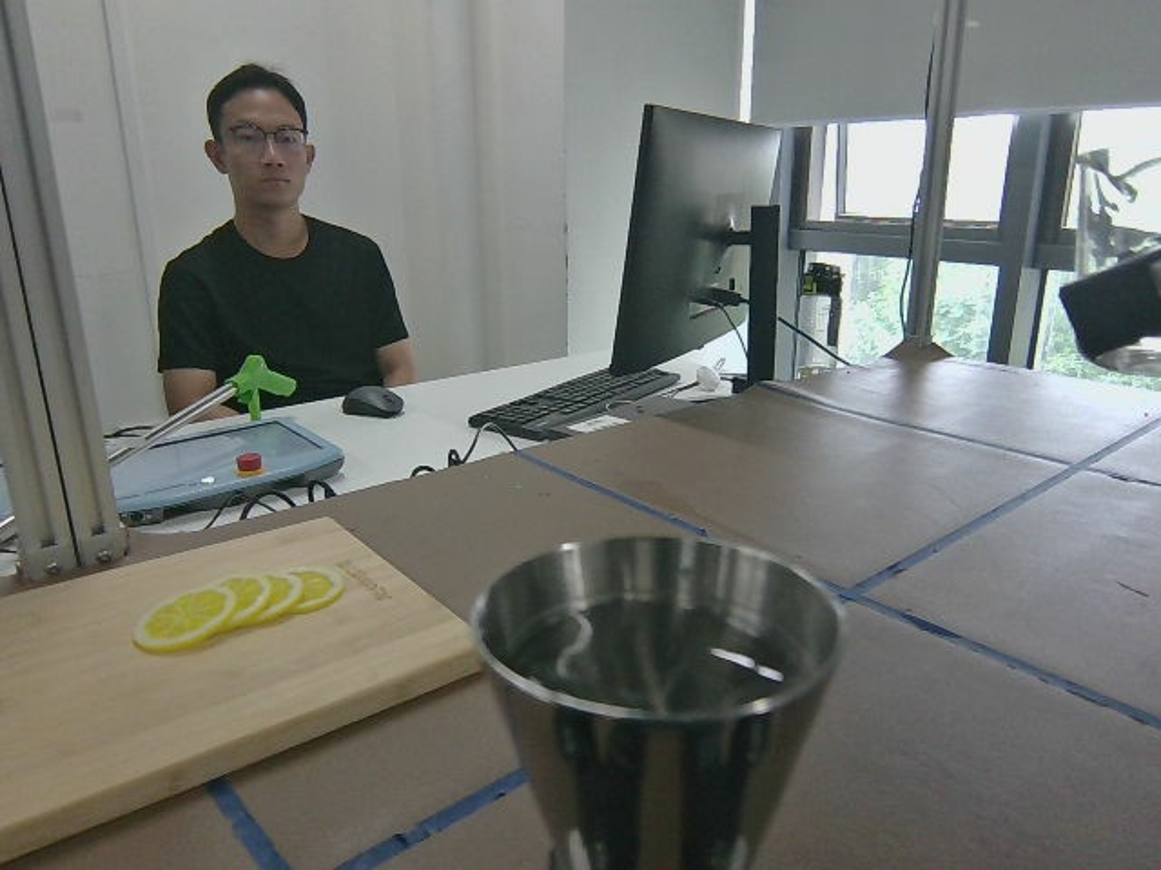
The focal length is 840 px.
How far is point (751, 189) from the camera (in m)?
1.245
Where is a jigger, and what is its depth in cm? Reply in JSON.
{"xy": [659, 666], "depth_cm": 17.4}
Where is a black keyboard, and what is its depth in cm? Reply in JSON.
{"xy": [534, 417], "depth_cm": 129.1}
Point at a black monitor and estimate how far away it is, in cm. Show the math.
Position in the image: (702, 164)
Edges: (692, 349), (705, 114)
Size in pixels = sqrt((705 - 692)**2 + (349 - 114)**2) = 235 px
Real size ~ 31.9 cm
Distance from the camera = focal length * real size / size in pixels = 840 * 31.9 / 235 = 114.0 cm
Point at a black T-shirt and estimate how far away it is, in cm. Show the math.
Position in the image: (316, 312)
Edges: (158, 318), (397, 307)
Size in pixels = sqrt((397 - 158)**2 + (318 - 307)**2) = 239 px
Real size ~ 45.8 cm
Distance from the camera = focal length * real size / size in pixels = 840 * 45.8 / 239 = 161.0 cm
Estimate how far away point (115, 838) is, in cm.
36.9
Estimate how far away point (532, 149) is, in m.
2.435
